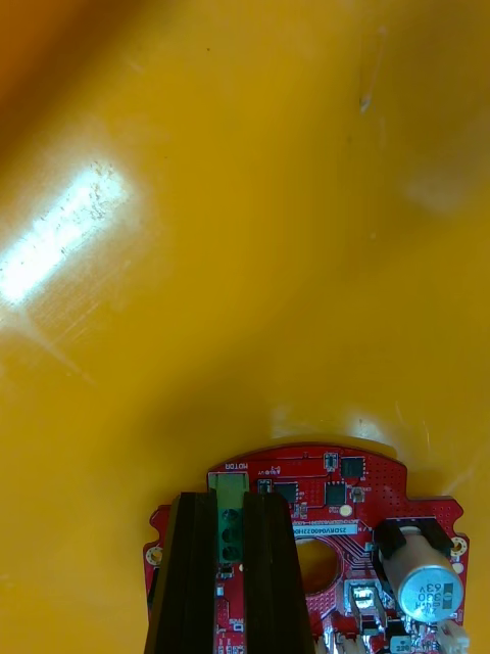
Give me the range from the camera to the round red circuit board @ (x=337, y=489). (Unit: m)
Approx. 0.107 m
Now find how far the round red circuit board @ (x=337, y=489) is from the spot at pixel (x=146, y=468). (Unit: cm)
Approx. 5.2 cm
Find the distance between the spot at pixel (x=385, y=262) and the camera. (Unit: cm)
Approx. 9.2 cm
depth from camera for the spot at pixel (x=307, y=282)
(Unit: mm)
Approx. 93 mm
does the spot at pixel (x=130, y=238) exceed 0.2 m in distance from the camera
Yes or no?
No
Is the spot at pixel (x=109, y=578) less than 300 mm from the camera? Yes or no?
Yes
